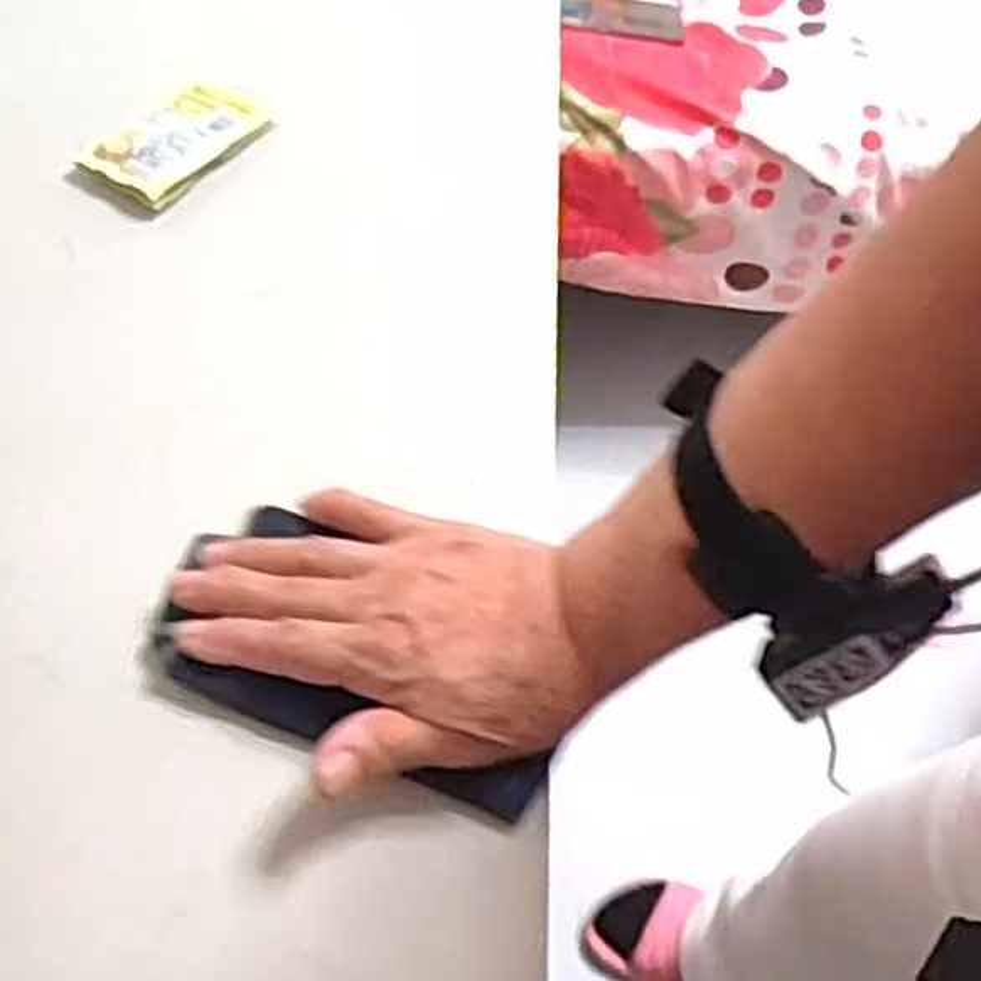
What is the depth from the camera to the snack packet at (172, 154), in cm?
59.1
